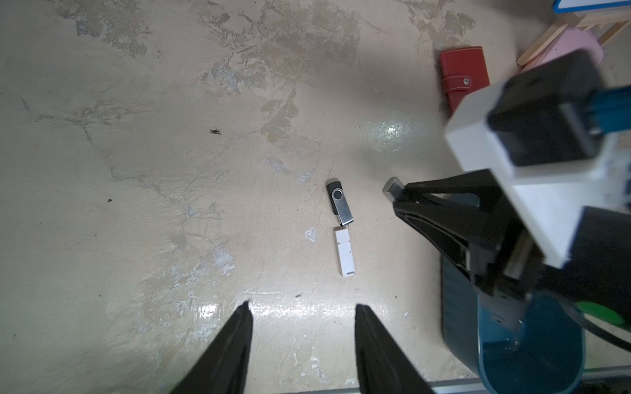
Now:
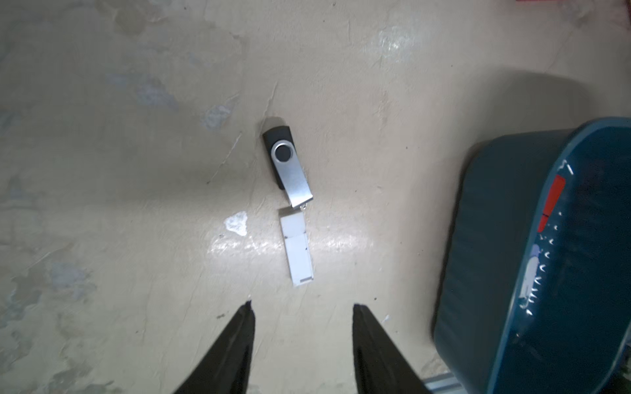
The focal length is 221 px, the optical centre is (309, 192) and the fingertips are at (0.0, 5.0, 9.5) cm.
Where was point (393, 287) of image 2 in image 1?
[407, 289]
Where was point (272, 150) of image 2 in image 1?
[332, 193]
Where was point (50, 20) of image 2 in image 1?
[243, 137]
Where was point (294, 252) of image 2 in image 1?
[343, 254]
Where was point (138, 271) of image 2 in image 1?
[257, 259]
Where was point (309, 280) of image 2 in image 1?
[352, 274]
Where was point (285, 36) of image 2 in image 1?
[337, 141]
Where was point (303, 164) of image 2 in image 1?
[347, 201]
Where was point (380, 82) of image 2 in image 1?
[385, 161]
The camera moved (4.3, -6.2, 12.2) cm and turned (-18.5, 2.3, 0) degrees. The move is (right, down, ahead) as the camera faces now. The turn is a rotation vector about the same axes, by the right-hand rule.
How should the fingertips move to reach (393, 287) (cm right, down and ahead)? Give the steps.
In image 1: (407, 289)
Lens distortion: small
With the camera's turn undone = (407, 289) rotated by (18.5, -2.3, 0) degrees = (389, 211)
Disparity in y = 211 − 287 = -76 px
Pixels from centre = 211 − 192 = 19 px
Depth = (focal length × move down − pixels from centre × move ahead) ÷ disparity = (221 × (-6.2) − 19 × 12.2) ÷ (-76) = (-1370.2 − 231.8) ÷ (-76) = -1602 ÷ (-76) = 21.1 cm
Right of the camera ≈ 8.1 cm
Down from the camera ≈ 8.5 cm
From the fingertips = (right, down, depth) − fingertips = (8.1, 8.5, 21.1) − (0.0, 5.0, 9.5) = (8.1, 3.5, 11.6) cm
Between the fingers? no
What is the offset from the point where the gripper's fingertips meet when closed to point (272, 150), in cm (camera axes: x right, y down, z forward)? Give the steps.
In image 1: (332, 193)
Lens distortion: small
With the camera's turn undone = (332, 193) rotated by (18.5, -2.3, 0) degrees = (324, 119)
Disparity in x = 324 − 272 = 52 px
Pixels from centre = 324 − 309 = 15 px
Depth = (focal length × move right − pixels from centre × move ahead) ÷ disparity = (221 × 4.3 − 15 × 12.2) ÷ 52 = (950.3 − 183) ÷ 52 = 767.3 ÷ 52 = 14.8 cm
Right of the camera ≈ -2.5 cm
Down from the camera ≈ -2.6 cm
From the fingertips = (right, down, depth) − fingertips = (-2.5, -2.6, 14.8) − (0.0, 5.0, 9.5) = (-2.5, -7.6, 5.3) cm
Between the fingers? no
